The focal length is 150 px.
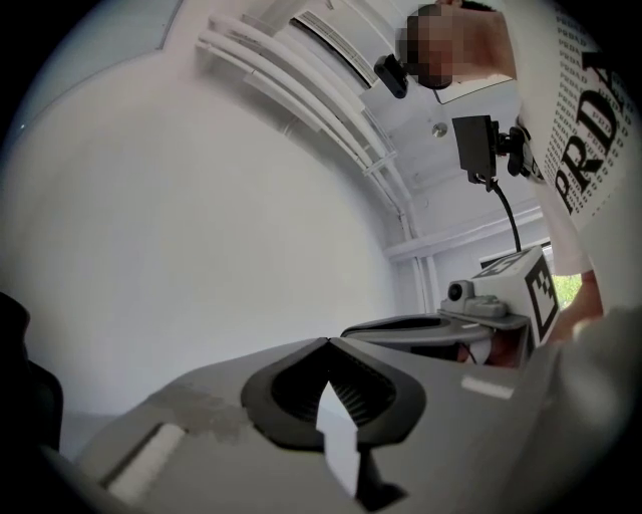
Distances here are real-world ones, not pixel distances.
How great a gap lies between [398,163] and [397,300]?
179.4 centimetres

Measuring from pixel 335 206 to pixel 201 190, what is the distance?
1.03 m

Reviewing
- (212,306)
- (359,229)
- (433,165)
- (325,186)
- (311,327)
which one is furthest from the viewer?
(433,165)

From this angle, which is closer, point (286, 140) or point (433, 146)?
point (286, 140)

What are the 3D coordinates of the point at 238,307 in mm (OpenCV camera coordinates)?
(-363, 215, 586)

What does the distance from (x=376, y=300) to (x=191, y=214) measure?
1539 millimetres

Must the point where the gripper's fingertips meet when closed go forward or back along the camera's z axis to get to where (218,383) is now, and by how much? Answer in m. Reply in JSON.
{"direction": "back", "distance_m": 0.060}

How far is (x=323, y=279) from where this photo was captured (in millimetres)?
988

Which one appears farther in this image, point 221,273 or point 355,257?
point 355,257

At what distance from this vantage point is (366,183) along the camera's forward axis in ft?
6.80

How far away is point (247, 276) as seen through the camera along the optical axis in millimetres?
649

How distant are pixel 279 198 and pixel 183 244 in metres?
0.60

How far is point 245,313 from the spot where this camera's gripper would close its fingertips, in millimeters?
631

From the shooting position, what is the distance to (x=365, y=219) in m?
1.70

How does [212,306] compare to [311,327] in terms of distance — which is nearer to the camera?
[212,306]

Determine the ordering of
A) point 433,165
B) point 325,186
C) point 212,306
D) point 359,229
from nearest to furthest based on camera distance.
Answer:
point 212,306
point 325,186
point 359,229
point 433,165

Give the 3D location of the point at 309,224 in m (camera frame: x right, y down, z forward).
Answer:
(-0.091, -0.231, 1.026)

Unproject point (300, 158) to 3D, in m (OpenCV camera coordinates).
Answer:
(-0.191, -0.855, 1.154)

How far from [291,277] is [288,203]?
1.575 ft

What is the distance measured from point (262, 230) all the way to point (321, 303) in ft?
1.83

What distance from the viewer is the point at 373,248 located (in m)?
1.64

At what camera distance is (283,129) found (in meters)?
1.10

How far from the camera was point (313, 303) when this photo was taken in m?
0.88

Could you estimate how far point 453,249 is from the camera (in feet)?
5.14

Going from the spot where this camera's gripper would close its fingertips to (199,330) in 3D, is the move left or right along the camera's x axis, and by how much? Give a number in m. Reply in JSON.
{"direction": "left", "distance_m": 0.479}

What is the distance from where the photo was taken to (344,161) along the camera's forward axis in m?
1.76

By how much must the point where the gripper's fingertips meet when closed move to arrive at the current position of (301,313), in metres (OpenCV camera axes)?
(-0.125, 0.256, 0.693)
